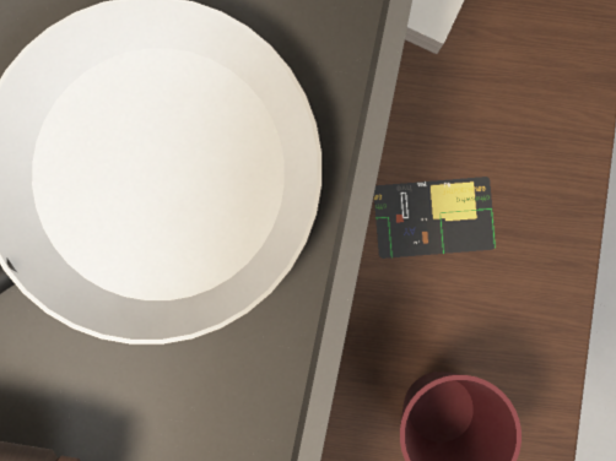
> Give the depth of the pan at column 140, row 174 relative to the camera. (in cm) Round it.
64 centimetres
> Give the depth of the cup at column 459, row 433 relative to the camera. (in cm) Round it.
64 centimetres
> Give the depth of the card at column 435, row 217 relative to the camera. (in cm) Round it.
64 centimetres
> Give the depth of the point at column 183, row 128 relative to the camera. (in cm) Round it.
64 centimetres
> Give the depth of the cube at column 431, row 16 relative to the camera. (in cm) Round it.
61 centimetres
